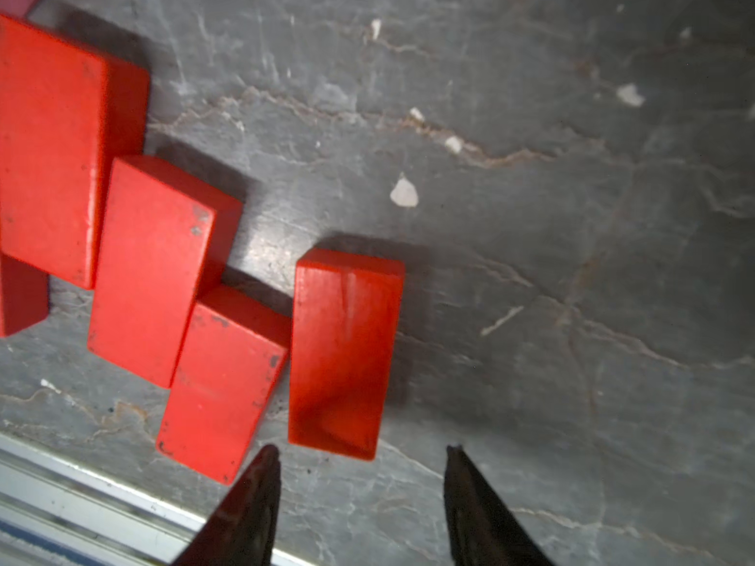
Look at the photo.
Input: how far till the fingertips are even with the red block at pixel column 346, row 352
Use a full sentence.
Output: The gripper's remaining advance to be level with the red block at pixel column 346, row 352 is 1.0 centimeters.
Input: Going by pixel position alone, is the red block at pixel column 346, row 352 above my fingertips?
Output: Yes.
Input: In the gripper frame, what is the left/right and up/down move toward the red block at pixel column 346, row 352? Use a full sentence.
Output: In the end effector's frame, pointing the fingers straight at the red block at pixel column 346, row 352 calls for a shift of 0.6 centimeters to the left and 2.9 centimeters up.
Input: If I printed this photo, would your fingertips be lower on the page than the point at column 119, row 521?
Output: No.
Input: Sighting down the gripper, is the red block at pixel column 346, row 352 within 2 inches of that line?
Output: yes
